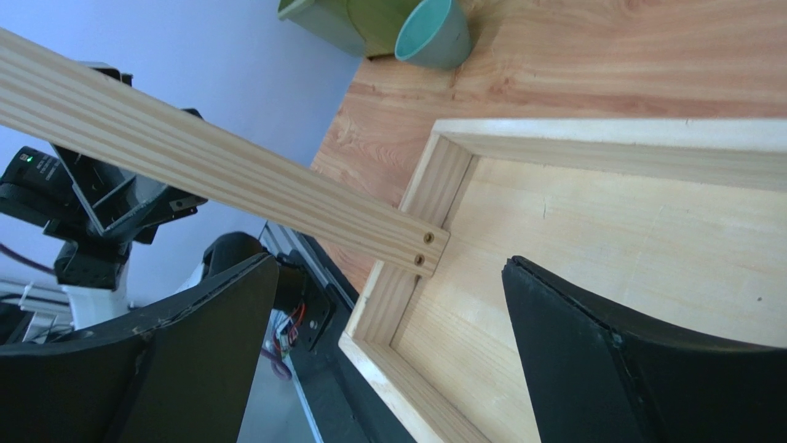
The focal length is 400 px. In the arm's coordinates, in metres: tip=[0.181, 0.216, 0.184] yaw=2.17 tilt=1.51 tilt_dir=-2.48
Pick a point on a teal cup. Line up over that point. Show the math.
Teal cup: at (433, 42)
Where the gripper would land: (596, 347)
Offset right in the picture ≈ -0.056 m
Offset up in the picture ≈ 0.336 m
Picture right, in the arm's axes = (cos(yaw), sin(yaw)) = (cos(2.17), sin(2.17)) = (-0.564, 0.826)
Picture up, in the arm's axes = (-sin(yaw), cos(yaw)) = (-0.826, -0.564)
Move = offset right × picture right + offset up × picture up = -0.056 × (-0.564, 0.826) + 0.336 × (-0.826, -0.564) = (-0.246, -0.236) m
Goal = tip + move = (0.181, 0.216) + (-0.246, -0.236) = (-0.065, -0.020) m
Distance to move = √((-0.246)² + (-0.236)²) = 0.341 m
Lined up before moving (within 0.02 m)? 0.341 ≥ 0.02, so no
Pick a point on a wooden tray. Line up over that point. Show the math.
Wooden tray: at (637, 203)
Where the gripper would land: (596, 347)
Offset right in the picture ≈ 0.052 m
Offset up in the picture ≈ 0.077 m
Picture right, in the arm's axes = (cos(yaw), sin(yaw)) = (cos(2.17), sin(2.17)) = (-0.564, 0.826)
Picture up, in the arm's axes = (-sin(yaw), cos(yaw)) = (-0.826, -0.564)
Move = offset right × picture right + offset up × picture up = 0.052 × (-0.564, 0.826) + 0.077 × (-0.826, -0.564) = (-0.093, 0.000) m
Goal = tip + move = (0.181, 0.216) + (-0.093, 0.000) = (0.088, 0.216) m
Distance to move = √((-0.093)² + 0.000²) = 0.093 m
Lined up before moving (within 0.02 m)? 0.093 ≥ 0.02, so no
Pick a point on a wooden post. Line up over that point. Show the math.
Wooden post: at (66, 105)
Where the gripper would land: (596, 347)
Offset right in the picture ≈ -0.124 m
Offset up in the picture ≈ 0.106 m
Picture right, in the arm's axes = (cos(yaw), sin(yaw)) = (cos(2.17), sin(2.17)) = (-0.564, 0.826)
Picture up, in the arm's axes = (-sin(yaw), cos(yaw)) = (-0.826, -0.564)
Move = offset right × picture right + offset up × picture up = -0.124 × (-0.564, 0.826) + 0.106 × (-0.826, -0.564) = (-0.018, -0.162) m
Goal = tip + move = (0.181, 0.216) + (-0.018, -0.162) = (0.163, 0.054) m
Distance to move = √((-0.018)² + (-0.162)²) = 0.163 m
Lined up before moving (within 0.02 m)? 0.163 ≥ 0.02, so no
